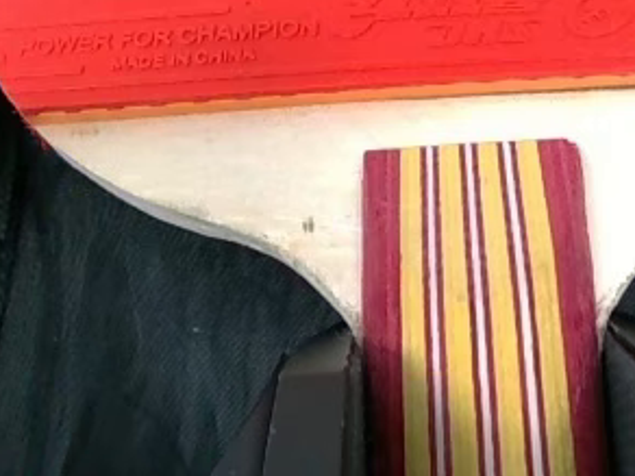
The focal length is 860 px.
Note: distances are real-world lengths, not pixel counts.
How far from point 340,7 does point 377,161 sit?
0.022 metres

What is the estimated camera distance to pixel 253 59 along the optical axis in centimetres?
10.7

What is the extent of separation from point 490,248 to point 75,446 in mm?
61

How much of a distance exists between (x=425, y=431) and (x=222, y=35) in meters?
0.056

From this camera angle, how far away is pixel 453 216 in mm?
92

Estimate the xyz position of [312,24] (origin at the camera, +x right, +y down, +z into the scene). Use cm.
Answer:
(-0.1, -2.6, 10.7)

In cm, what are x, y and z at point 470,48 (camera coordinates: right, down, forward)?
(1.9, -2.3, 10.4)

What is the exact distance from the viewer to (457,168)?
0.095 metres

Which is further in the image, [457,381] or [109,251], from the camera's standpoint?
[109,251]

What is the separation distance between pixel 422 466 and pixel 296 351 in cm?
1.7

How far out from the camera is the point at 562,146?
0.311 ft

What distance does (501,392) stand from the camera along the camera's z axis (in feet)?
0.265

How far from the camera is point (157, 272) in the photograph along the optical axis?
0.117 meters

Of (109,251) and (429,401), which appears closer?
(429,401)

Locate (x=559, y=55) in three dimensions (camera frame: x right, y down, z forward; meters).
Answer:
(0.029, -0.022, 0.102)

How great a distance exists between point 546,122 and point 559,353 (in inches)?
1.18

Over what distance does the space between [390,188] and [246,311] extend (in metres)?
0.031

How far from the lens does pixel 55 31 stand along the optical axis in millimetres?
111

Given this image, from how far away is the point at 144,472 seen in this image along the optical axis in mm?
111

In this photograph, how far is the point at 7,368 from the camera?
11.9 cm
